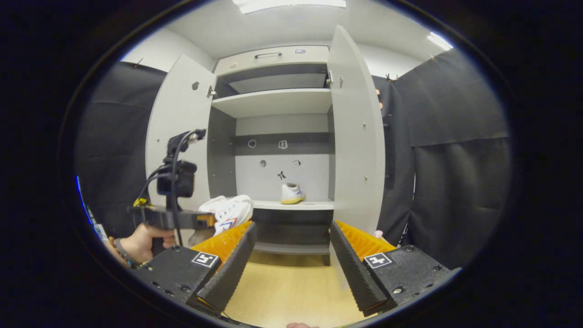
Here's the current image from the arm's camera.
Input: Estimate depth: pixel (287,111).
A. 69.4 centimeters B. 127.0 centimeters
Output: A. 69.4 centimeters
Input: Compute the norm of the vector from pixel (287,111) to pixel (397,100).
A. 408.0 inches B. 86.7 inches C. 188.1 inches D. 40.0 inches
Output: D. 40.0 inches
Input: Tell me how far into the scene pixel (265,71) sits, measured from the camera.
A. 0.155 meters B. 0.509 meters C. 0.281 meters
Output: B. 0.509 meters
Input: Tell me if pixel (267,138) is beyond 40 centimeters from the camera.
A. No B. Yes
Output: B. Yes
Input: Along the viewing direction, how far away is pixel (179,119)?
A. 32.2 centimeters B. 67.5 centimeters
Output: A. 32.2 centimeters
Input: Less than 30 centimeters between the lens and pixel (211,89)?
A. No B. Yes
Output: A. No
